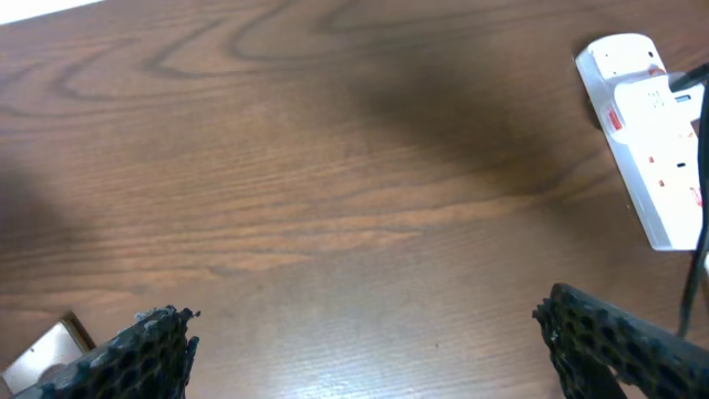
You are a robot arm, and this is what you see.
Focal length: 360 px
* **the white adapter at (646, 114) position wrt fingertips:** Right: 24.6 cm, up: 1.1 cm, forward: 23.1 cm
